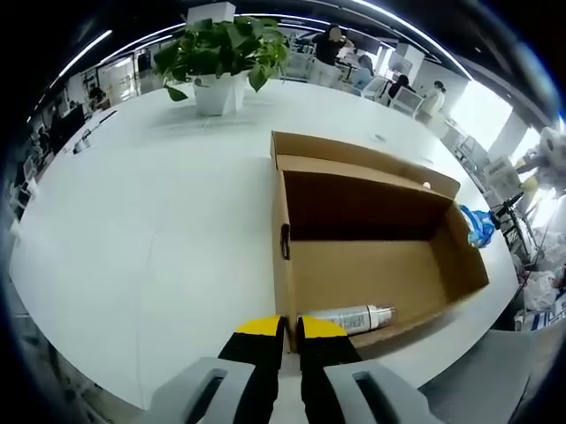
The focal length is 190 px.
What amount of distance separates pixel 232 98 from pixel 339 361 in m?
0.535

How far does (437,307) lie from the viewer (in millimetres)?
207

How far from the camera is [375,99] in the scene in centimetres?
207.4

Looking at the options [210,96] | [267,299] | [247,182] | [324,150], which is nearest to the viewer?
[267,299]

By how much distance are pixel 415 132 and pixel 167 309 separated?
1073mm

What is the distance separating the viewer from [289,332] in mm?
98

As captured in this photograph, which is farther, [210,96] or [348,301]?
[210,96]

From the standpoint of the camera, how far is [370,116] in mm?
607

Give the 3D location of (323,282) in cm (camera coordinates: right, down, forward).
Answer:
(3.7, 6.0, 20.8)

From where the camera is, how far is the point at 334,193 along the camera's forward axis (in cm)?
18.9

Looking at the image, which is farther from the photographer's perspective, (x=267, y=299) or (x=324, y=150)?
(x=324, y=150)

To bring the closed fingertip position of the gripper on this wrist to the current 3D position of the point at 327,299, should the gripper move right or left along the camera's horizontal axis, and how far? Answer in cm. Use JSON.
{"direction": "right", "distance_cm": 4.3}

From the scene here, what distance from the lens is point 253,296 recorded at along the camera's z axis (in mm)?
191

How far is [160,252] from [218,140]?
0.257m

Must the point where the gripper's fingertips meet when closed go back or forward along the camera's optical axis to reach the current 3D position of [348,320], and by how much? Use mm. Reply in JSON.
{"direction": "forward", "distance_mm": 37}

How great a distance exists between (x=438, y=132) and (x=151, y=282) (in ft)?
15.128

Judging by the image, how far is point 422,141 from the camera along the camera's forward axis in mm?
613

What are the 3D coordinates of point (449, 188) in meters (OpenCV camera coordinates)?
(0.281, -0.075, 0.236)

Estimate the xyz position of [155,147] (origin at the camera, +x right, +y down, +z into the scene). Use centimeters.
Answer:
(-30.5, -18.5, 30.3)

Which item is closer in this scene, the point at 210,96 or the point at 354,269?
the point at 354,269

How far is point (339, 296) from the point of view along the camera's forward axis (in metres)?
0.202

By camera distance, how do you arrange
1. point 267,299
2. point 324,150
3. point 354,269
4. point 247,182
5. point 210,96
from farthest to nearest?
point 210,96
point 324,150
point 247,182
point 354,269
point 267,299

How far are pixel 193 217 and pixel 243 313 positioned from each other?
0.470ft

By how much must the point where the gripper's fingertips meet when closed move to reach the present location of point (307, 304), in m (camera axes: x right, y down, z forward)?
(0.020, 0.029, 0.066)

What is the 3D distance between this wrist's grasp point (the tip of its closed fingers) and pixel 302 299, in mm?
74

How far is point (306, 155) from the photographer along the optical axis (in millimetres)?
308

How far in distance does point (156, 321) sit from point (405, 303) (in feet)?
1.024
